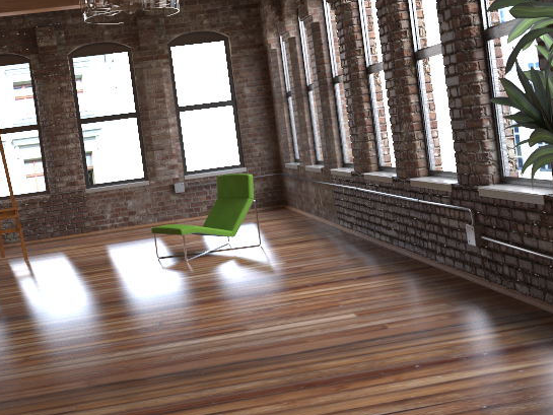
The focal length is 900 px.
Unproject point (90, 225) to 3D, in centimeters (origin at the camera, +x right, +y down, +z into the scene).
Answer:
(-278, 27, 1345)

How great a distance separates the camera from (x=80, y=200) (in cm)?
1338

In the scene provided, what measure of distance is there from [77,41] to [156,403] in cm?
965

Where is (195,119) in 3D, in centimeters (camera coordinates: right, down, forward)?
(-125, -136, 1375)

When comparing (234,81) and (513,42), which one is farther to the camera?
(234,81)

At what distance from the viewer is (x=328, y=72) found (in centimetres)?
1034

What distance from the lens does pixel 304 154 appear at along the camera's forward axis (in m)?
12.0

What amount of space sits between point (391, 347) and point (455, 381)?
0.75 metres

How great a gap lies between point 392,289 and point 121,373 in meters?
2.22

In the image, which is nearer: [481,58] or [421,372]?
[421,372]

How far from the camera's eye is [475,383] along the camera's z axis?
164 inches

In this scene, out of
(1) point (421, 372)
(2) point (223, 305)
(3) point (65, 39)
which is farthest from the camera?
(3) point (65, 39)

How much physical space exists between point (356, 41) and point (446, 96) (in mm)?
2194

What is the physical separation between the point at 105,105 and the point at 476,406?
1055 cm

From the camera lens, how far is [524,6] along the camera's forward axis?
9.81ft

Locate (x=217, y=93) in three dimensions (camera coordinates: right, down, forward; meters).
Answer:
(-0.91, -1.76, 13.80)

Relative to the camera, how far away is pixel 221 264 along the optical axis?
8.79 m

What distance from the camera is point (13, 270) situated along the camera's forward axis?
10.4 m

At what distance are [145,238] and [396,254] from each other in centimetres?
478

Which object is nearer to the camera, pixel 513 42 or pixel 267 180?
pixel 513 42

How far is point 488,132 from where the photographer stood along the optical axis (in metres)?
6.08

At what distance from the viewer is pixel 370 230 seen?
9.06m

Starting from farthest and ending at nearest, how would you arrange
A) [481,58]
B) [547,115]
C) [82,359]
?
[481,58] → [82,359] → [547,115]
